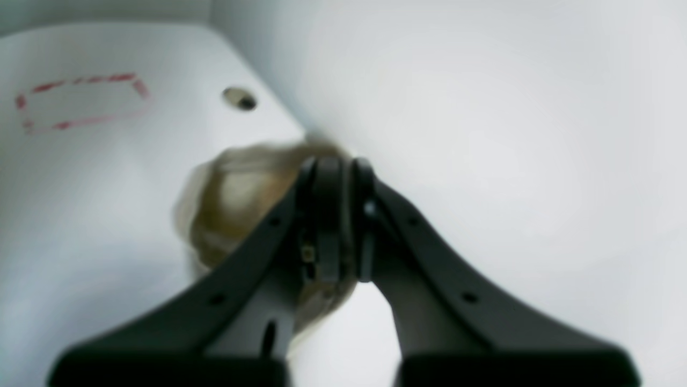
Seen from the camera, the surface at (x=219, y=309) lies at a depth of 57 millimeters.
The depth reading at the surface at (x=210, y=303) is 58 millimeters.
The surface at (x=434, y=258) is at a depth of 69 millimeters.
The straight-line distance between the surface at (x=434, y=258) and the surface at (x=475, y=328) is 20 millimeters.
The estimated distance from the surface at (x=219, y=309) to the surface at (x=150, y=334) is 11 millimeters.
